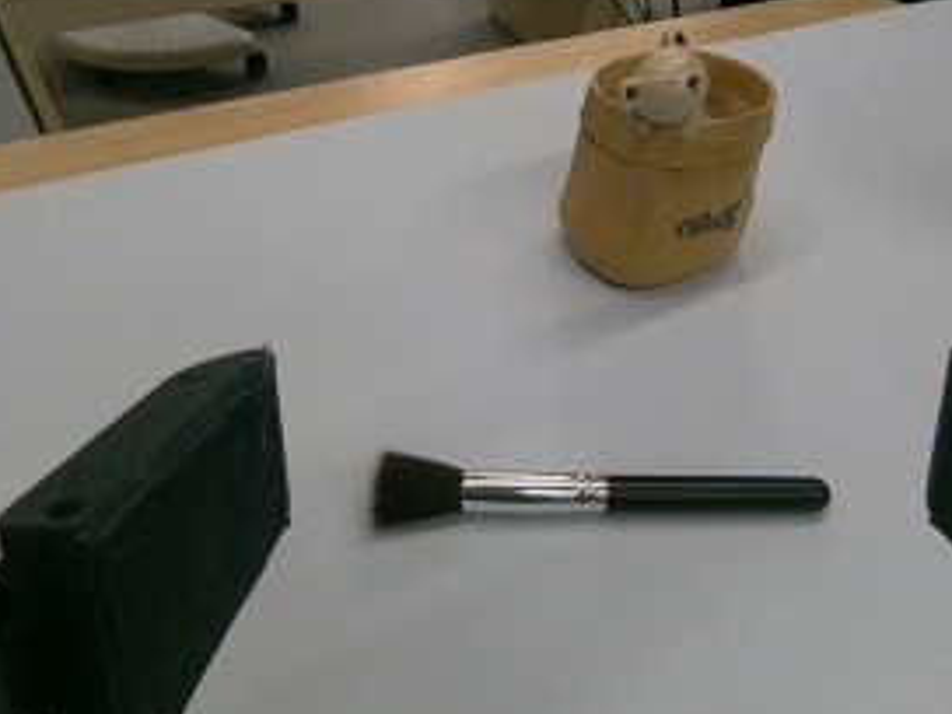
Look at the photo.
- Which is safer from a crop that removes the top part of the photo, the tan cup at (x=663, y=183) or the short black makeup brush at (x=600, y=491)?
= the short black makeup brush
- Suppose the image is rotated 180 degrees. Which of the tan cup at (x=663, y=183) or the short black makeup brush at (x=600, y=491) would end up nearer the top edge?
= the short black makeup brush
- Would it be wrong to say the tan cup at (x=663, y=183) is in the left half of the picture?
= yes
